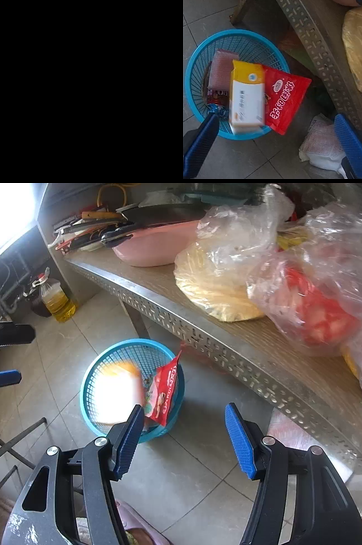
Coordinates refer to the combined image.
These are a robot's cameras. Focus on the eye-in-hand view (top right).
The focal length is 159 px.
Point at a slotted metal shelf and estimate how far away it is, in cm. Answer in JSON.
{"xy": [300, 16], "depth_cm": 27.8}
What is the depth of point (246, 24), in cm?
59.4
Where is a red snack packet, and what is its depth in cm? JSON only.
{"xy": [287, 101], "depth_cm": 33.0}
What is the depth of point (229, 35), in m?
0.345
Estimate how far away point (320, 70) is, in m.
0.309
